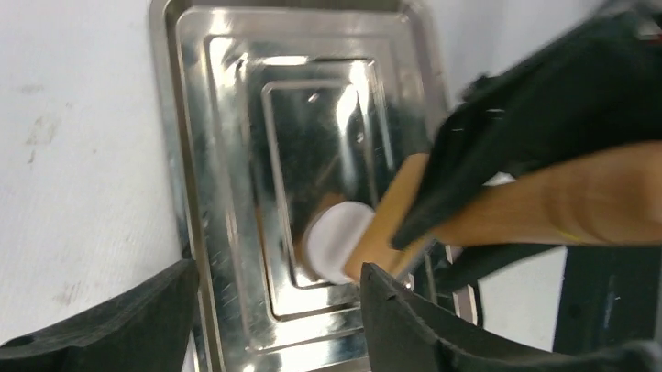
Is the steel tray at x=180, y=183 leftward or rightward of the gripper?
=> left
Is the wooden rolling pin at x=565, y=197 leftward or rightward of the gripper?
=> right
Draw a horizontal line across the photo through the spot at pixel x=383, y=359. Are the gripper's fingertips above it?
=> yes
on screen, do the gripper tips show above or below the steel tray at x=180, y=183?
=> below
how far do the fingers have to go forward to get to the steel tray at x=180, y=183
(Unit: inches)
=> 6 inches
